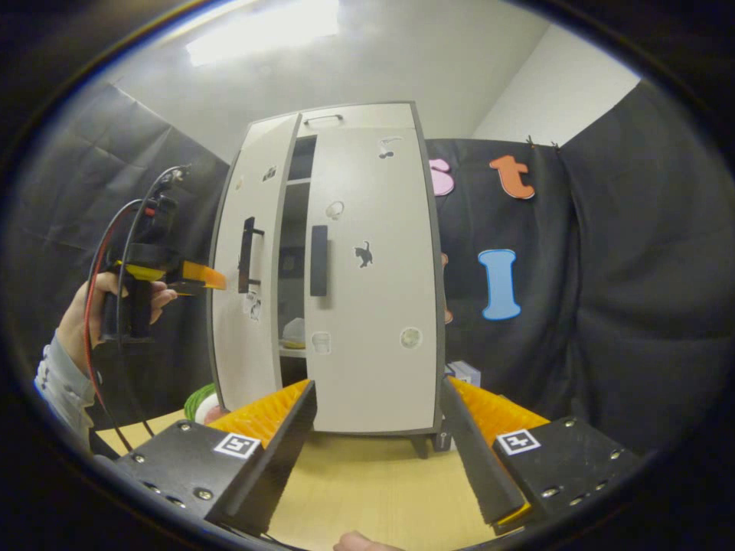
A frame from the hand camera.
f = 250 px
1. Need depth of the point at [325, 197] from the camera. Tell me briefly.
Roughly 52.0 centimetres.
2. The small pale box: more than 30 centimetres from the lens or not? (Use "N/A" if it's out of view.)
Yes.
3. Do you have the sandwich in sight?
No.
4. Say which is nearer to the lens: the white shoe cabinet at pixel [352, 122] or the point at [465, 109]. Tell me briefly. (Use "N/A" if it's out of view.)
Pretty sure it's the white shoe cabinet at pixel [352, 122].
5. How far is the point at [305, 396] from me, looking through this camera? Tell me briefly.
Maybe 12.0 centimetres.
